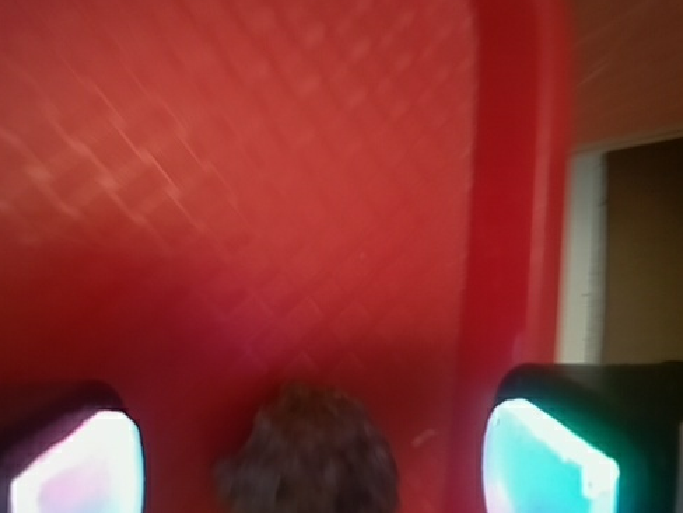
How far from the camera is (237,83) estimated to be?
4.51 inches

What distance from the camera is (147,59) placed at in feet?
0.341

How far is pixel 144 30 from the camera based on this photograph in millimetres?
103

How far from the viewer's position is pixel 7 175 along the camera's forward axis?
0.294 ft

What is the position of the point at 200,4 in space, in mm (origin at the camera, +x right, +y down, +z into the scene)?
(-35, -63, 110)

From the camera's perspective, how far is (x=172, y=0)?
0.106 m

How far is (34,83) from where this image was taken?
0.092 m

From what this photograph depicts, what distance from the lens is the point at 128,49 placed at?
0.333 ft

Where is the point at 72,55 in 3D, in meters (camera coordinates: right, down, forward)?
(-0.060, -0.045, 0.095)

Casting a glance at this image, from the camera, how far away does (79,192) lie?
0.318 feet

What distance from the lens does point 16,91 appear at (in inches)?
3.53

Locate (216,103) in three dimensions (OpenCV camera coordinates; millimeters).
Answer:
(-31, -38, 112)

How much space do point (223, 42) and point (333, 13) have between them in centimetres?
3.4
